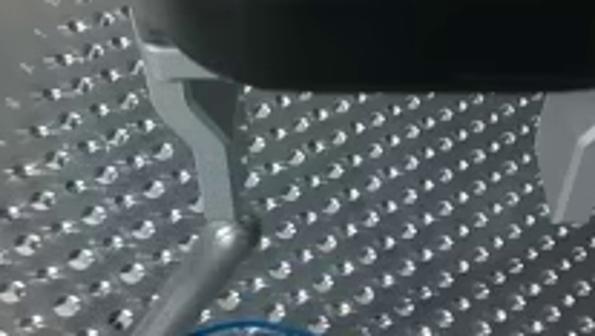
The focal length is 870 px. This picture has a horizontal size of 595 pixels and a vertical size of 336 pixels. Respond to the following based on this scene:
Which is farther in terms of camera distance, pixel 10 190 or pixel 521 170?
pixel 521 170

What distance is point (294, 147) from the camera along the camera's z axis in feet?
1.347

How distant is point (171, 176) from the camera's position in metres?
0.376

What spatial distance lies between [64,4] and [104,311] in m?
0.148

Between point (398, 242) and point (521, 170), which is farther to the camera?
point (521, 170)

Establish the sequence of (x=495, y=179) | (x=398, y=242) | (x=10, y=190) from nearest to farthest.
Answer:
(x=10, y=190) → (x=398, y=242) → (x=495, y=179)

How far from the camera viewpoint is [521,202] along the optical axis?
45.1 cm

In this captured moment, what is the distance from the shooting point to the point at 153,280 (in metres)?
0.349

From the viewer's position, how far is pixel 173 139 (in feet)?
1.268

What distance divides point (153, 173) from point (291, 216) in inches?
2.51

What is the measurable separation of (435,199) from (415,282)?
0.050 meters

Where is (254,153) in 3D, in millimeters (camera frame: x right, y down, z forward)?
(-20, -7, 400)

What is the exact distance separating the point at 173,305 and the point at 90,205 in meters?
0.148

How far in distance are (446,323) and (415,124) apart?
0.351 ft

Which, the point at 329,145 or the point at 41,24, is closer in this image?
the point at 41,24

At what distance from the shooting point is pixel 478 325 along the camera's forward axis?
1.322 ft

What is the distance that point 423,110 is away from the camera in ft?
1.497

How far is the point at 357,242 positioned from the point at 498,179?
10.1cm

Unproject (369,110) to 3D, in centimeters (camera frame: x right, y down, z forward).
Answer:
(3.7, -2.9, 44.2)

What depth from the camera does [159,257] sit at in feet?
1.174

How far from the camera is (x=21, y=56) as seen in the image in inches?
14.87

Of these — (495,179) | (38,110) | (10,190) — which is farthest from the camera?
(495,179)

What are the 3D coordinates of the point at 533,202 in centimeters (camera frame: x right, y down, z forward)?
(12.4, 1.8, 45.5)
